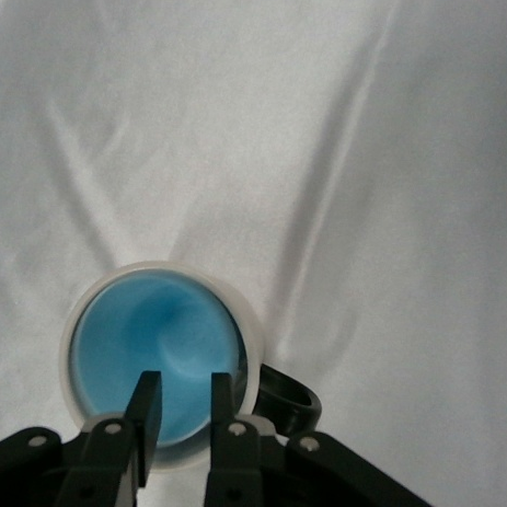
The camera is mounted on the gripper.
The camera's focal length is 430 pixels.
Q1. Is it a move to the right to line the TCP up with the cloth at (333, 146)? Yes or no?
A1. yes

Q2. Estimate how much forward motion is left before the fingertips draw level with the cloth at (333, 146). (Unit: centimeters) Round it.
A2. 11

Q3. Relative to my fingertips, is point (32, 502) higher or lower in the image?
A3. lower

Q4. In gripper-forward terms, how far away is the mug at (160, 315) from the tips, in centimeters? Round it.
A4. 9

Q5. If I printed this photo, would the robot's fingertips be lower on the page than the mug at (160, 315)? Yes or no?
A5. yes

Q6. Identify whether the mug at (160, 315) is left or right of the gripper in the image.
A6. left

